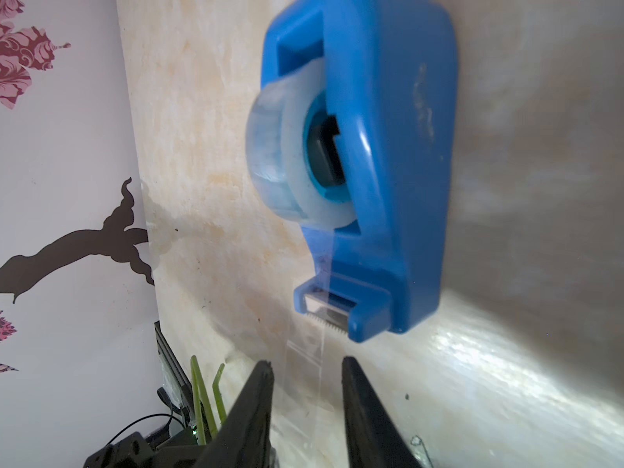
please estimate depth for the spot at column 598, row 190
3.0 in
Check if the spot at column 592, row 93 is closer to camera than the spot at column 16, row 265.
yep
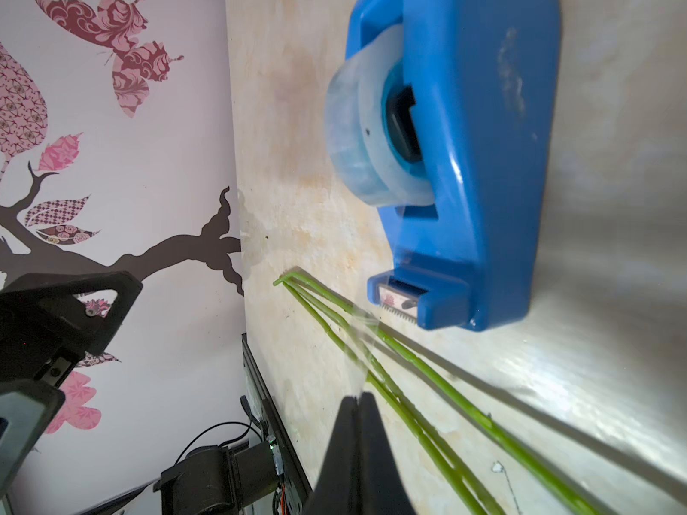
please estimate depth for the spot at column 355, row 474
2.6 in
Check if the spot at column 422, row 231 is closer to camera than the spot at column 228, row 51.
yep
